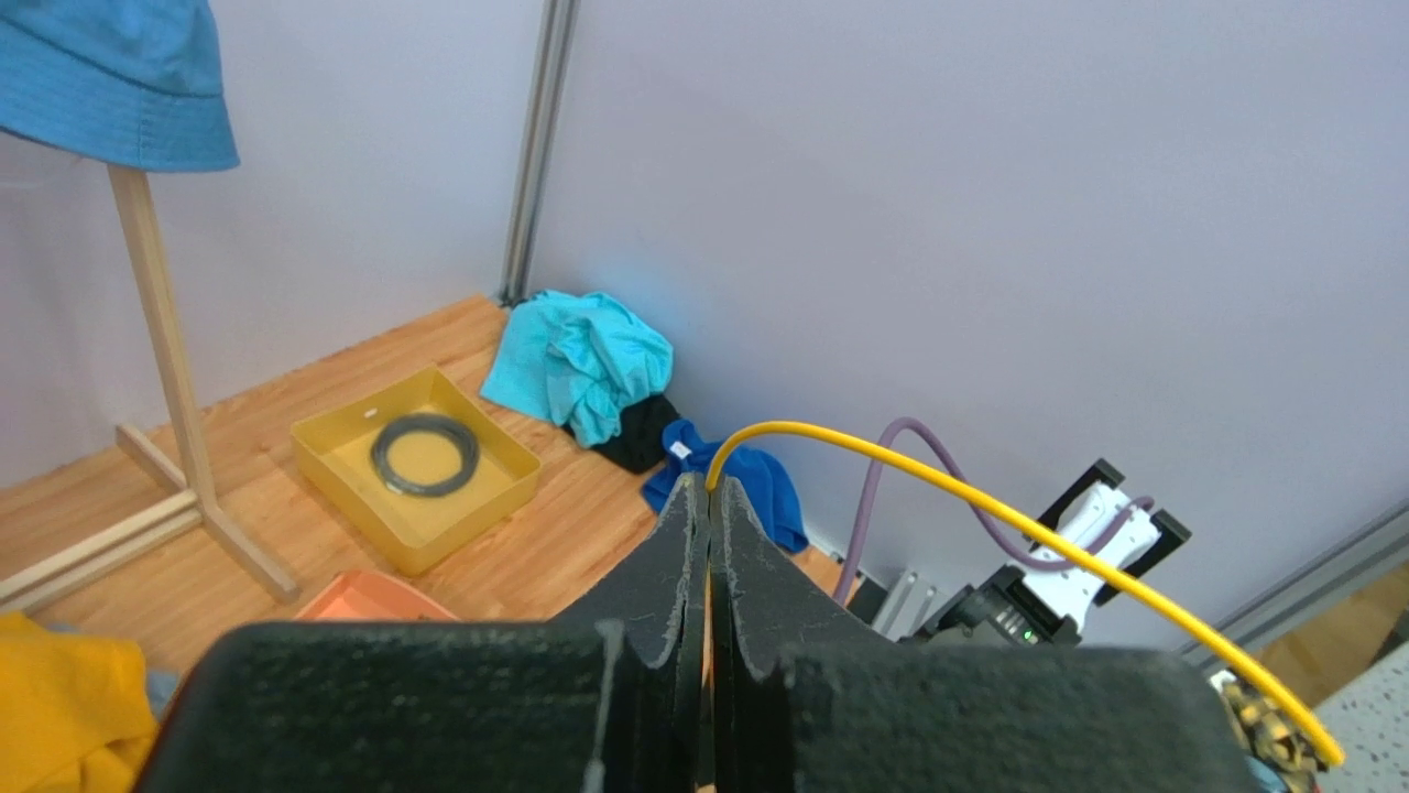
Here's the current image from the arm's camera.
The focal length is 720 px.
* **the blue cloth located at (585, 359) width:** 8.7 in.
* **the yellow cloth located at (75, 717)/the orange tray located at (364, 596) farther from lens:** The orange tray.
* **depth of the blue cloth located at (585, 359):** 36.6 in.
